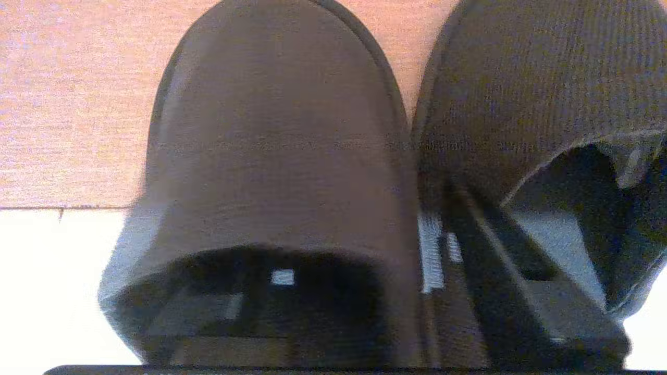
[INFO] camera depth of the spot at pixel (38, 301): 6in
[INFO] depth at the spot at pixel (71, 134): 6in
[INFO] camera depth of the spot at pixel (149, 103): 7in
